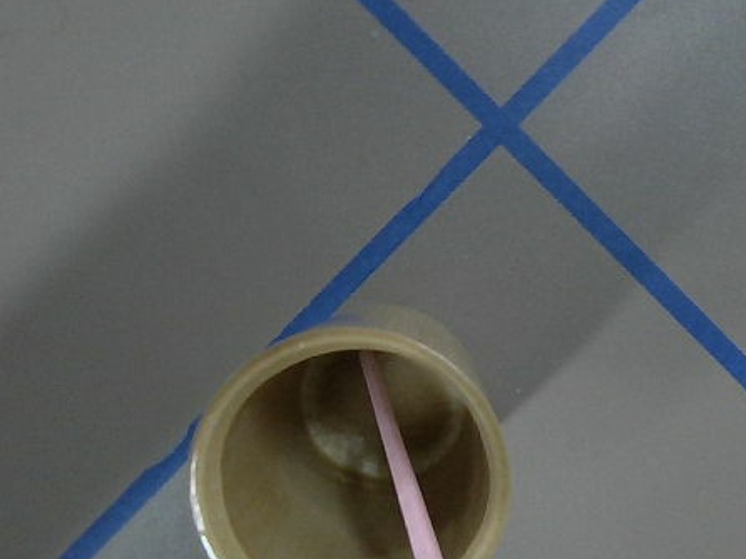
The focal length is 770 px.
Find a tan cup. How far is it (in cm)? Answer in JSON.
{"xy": [293, 496], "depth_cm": 26.3}
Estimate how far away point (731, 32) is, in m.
0.313
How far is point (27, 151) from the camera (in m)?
0.314
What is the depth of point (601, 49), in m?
0.313
